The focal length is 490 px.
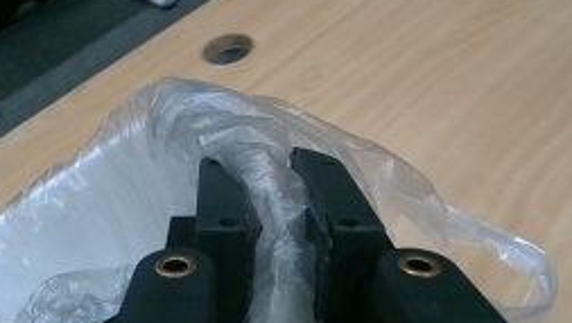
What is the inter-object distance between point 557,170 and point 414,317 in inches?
11.93

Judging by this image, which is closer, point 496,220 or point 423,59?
point 496,220

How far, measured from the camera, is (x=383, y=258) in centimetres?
7.8

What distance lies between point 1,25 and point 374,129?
6.725 feet

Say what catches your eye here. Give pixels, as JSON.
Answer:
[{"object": "clear plastic liner", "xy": [89, 208]}]

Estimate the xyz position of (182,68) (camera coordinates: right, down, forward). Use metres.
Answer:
(-0.097, -0.086, 0.452)

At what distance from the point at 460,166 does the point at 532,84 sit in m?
0.10

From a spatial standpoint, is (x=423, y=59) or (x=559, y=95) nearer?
(x=559, y=95)

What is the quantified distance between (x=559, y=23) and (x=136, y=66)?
1.196ft

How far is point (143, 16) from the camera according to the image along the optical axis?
180.8 cm

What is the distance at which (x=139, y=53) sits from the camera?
18.98 inches

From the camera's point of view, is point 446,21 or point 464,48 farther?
point 446,21

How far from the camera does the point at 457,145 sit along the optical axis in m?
0.35

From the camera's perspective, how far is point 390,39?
0.44 m

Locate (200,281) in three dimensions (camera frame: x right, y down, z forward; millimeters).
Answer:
(-12, 17, 69)

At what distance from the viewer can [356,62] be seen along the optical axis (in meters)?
0.43

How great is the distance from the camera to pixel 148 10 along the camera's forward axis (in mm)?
1835

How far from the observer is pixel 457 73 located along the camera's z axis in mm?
400
